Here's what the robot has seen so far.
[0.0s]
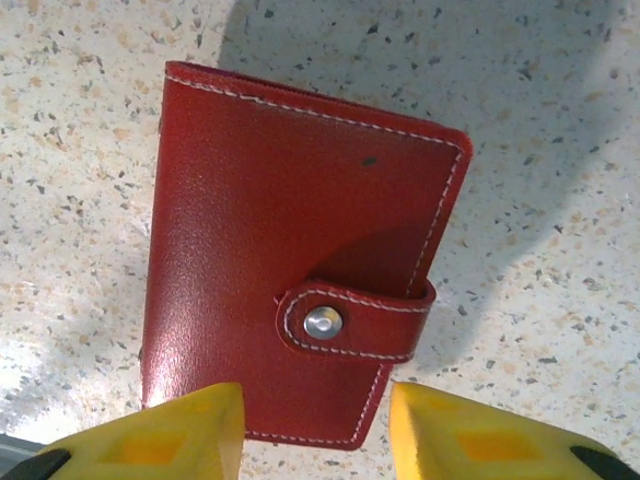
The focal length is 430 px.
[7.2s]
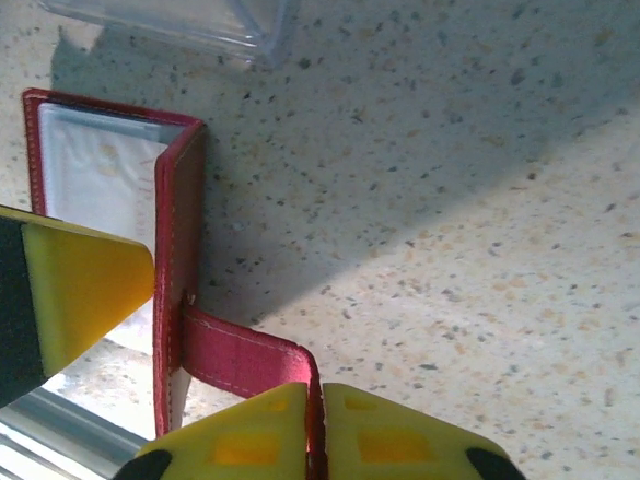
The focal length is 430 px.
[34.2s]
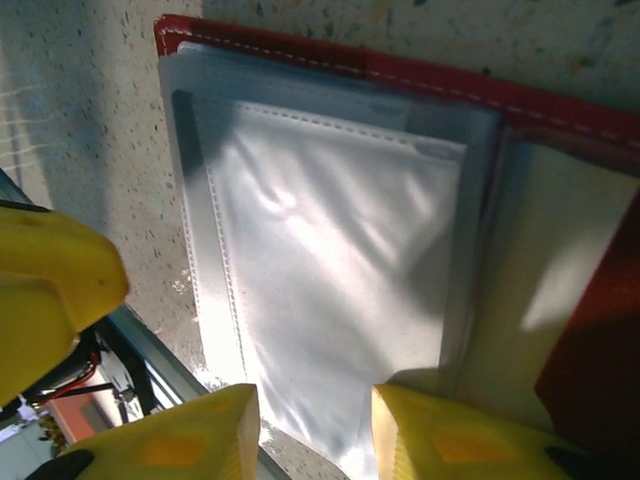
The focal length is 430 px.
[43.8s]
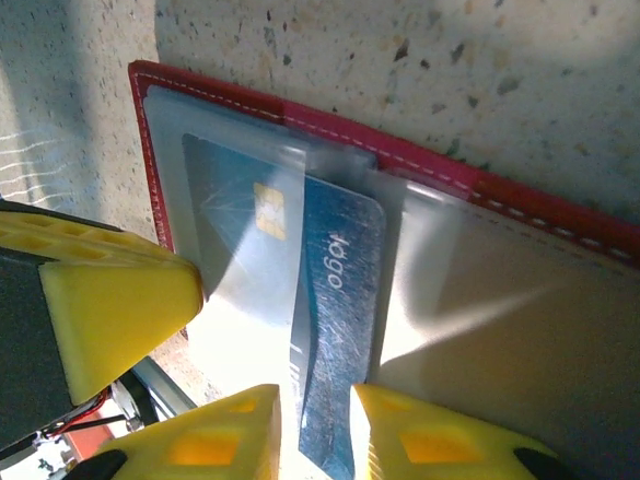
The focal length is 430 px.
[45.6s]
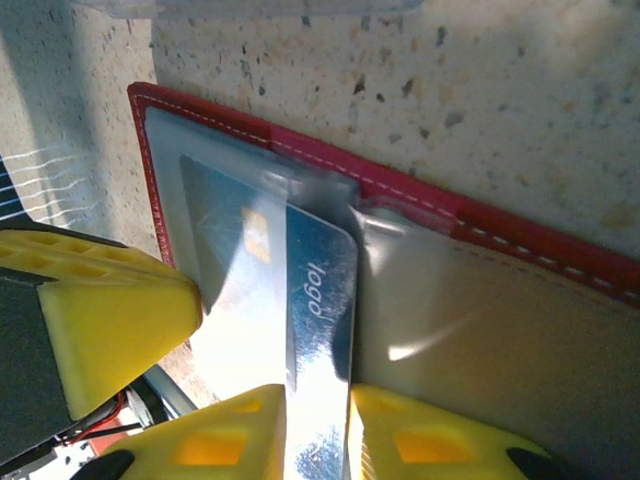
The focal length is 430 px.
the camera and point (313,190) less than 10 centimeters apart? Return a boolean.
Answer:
true
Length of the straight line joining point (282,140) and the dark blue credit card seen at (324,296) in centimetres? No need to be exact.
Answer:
roughly 3 centimeters
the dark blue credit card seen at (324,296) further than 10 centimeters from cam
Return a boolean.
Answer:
false
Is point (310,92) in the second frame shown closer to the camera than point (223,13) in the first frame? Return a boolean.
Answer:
false
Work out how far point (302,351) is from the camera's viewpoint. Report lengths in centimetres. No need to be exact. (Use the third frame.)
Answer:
roughly 10 centimeters
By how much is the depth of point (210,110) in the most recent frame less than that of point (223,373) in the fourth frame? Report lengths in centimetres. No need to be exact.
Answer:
5 centimeters
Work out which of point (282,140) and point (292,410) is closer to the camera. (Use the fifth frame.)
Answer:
point (282,140)
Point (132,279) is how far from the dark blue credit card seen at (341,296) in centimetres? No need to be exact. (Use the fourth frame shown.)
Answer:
roughly 5 centimeters
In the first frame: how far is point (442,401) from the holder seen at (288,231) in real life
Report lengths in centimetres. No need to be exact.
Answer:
roughly 5 centimeters
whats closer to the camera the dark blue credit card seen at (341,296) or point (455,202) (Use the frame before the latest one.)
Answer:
point (455,202)
